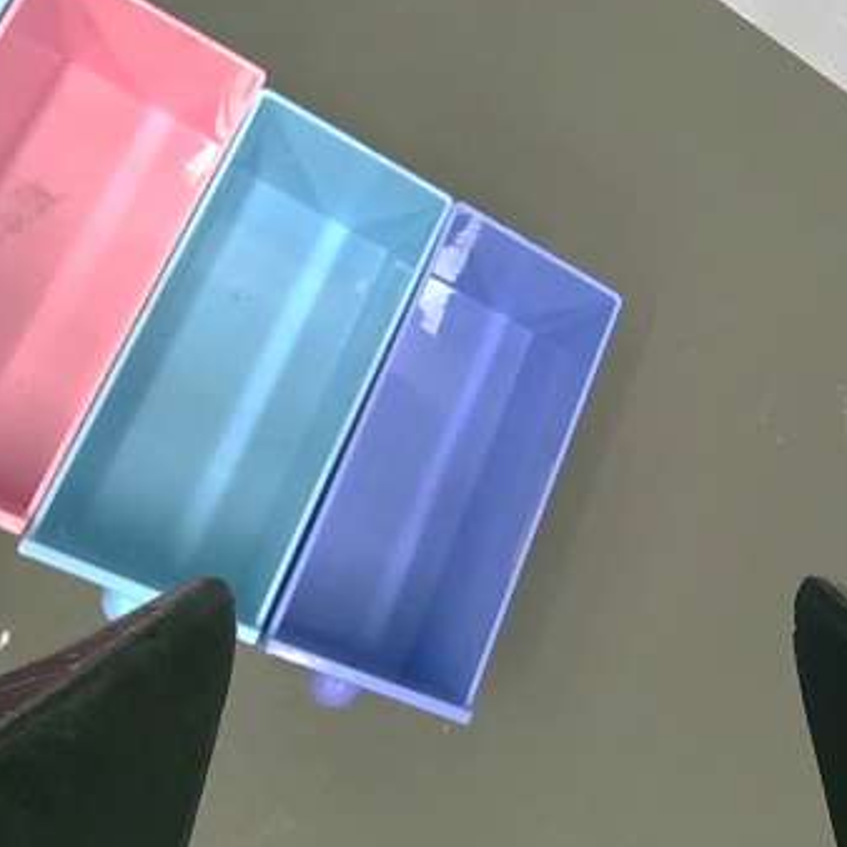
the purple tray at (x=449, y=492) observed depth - 16.2 inches.
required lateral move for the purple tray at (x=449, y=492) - Left.
